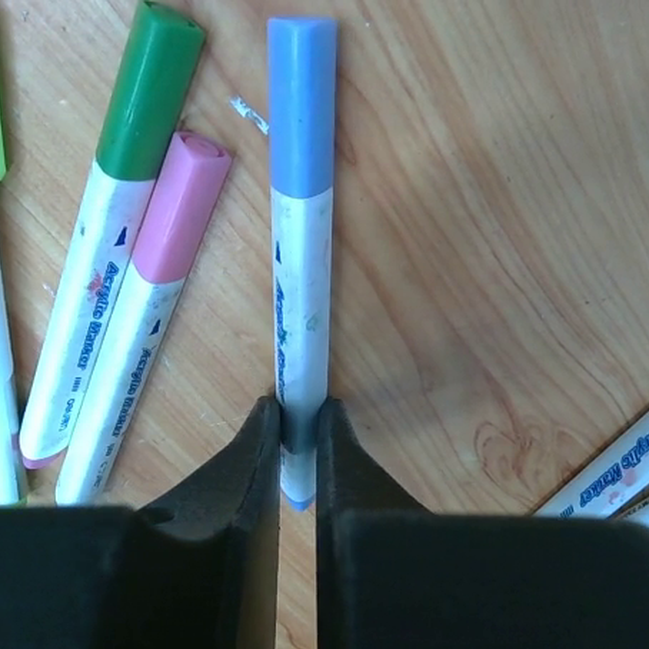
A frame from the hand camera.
Judging from the image, the pink cap @ (196, 165) is about 3 cm long.
In camera coordinates, the blue cap @ (300, 42) has a depth of 9 cm.
The real-world distance between the pink cap @ (196, 165) and the blue cap @ (300, 42) is approximately 3 cm.
Seen from the camera, the green cap @ (165, 43) lies at a depth of 10 cm.
